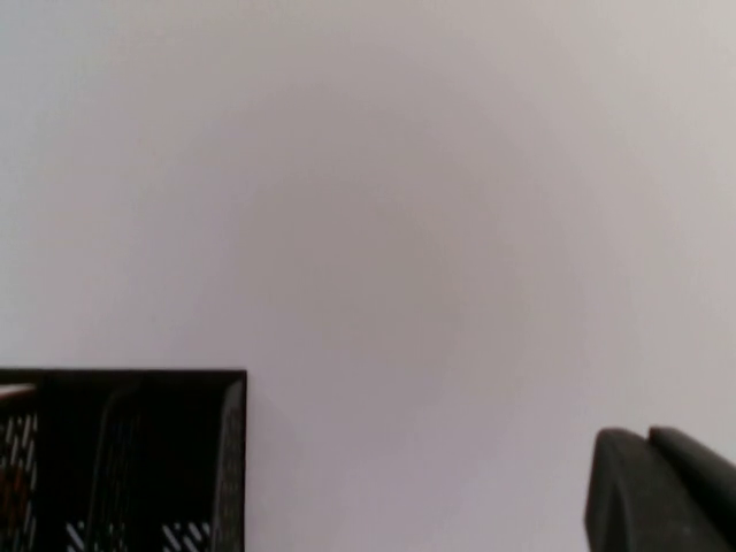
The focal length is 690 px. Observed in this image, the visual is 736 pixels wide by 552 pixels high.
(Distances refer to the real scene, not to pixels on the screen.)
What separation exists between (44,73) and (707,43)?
1.611 ft

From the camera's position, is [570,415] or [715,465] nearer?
[715,465]

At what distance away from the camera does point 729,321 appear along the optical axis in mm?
534

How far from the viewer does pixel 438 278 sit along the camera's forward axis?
1.751 feet

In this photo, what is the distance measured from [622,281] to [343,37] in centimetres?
28.0

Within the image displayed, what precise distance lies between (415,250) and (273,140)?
5.35 inches

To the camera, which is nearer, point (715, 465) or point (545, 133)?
point (715, 465)

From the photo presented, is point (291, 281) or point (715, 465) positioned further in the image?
point (291, 281)

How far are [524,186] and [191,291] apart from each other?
26.5 cm

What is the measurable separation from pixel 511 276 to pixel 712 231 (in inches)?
6.04

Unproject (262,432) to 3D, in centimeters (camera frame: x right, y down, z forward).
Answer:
(-7.4, 11.5, 53.6)

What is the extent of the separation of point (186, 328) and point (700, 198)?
400mm

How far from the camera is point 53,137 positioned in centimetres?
52.0

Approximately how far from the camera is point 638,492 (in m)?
0.090

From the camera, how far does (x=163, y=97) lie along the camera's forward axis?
1.704ft

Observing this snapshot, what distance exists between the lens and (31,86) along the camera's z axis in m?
0.519

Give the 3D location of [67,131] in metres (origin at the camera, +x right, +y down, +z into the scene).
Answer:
(-0.216, -0.114, 0.520)

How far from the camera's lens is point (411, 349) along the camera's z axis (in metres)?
0.538

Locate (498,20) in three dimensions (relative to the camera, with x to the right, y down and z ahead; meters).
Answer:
(0.103, -0.196, 0.519)

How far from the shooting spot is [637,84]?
1.712 ft

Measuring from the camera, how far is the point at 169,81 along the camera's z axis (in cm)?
51.9
